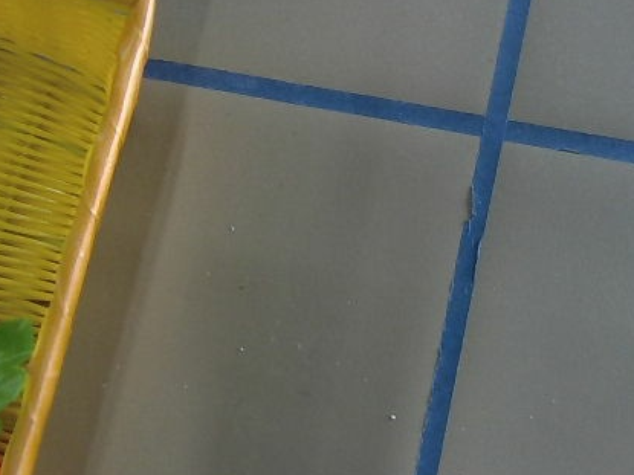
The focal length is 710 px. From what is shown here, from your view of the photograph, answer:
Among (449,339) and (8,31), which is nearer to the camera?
(449,339)

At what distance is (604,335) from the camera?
1.019 feet

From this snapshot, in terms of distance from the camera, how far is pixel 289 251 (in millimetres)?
338

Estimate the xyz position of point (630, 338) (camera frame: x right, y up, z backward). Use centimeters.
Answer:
(14.1, -4.6, -30.8)

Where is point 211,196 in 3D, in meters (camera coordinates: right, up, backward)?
(-0.050, 0.020, -0.345)

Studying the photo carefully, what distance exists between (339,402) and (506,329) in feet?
0.277

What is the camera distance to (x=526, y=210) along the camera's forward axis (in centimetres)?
31.9

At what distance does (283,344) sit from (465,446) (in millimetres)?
96

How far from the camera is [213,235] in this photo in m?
0.344

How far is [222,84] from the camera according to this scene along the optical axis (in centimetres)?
34.6

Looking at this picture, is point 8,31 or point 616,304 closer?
point 616,304

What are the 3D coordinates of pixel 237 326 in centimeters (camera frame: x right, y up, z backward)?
(-3.7, -4.2, -34.1)

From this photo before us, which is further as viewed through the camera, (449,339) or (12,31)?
(12,31)

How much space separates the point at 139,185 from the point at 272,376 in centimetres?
11.2

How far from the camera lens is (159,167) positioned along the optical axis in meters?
0.350

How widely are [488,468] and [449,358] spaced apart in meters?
0.052

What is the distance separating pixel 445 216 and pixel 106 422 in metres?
0.189

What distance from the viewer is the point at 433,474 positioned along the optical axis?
32.3 centimetres

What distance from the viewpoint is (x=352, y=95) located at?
335 mm

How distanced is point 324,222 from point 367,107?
0.058 metres

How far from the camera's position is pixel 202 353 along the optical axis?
0.343 metres
